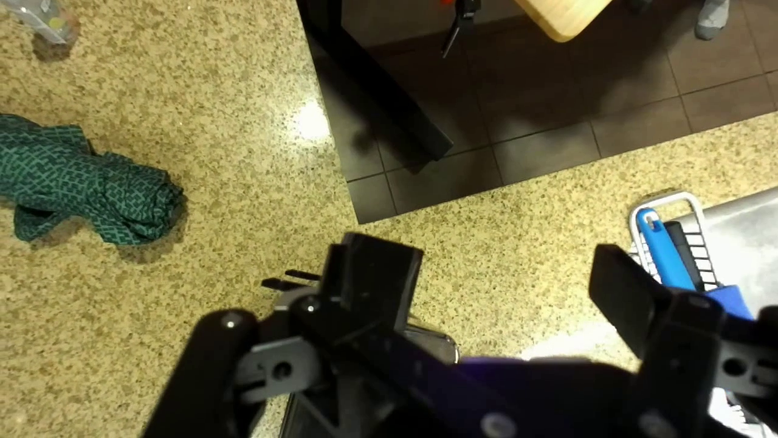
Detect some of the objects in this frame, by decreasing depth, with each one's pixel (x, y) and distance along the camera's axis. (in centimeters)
metal sink: [741, 234], 53.4 cm
white wire rack: [639, 250], 49.8 cm
green patterned umbrella: [52, 175], 37.1 cm

